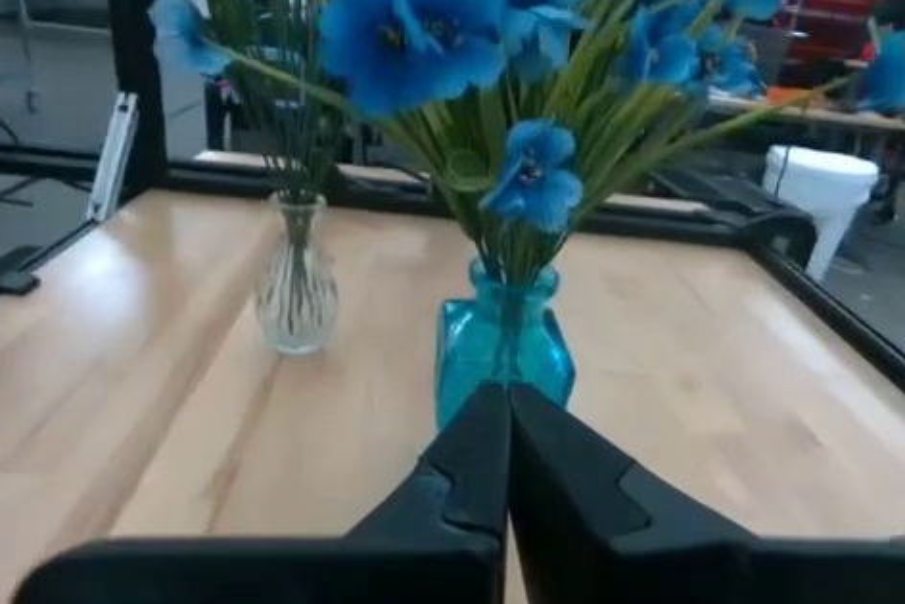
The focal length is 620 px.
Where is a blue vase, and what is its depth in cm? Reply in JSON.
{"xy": [503, 344], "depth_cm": 29.7}
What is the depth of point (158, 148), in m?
0.71
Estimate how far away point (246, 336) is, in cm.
46.3
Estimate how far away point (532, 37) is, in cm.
17.0
